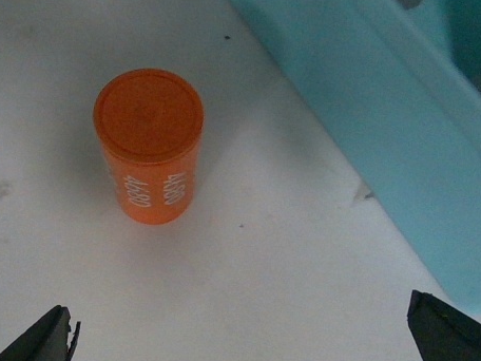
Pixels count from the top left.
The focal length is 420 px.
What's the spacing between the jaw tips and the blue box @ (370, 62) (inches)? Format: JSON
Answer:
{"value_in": 6.0}
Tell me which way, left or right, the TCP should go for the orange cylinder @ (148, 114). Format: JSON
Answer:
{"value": "left"}
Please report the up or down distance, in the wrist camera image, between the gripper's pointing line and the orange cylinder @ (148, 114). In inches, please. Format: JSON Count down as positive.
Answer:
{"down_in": -0.8}
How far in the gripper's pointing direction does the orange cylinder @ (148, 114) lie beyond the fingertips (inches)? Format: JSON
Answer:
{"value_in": 3.6}
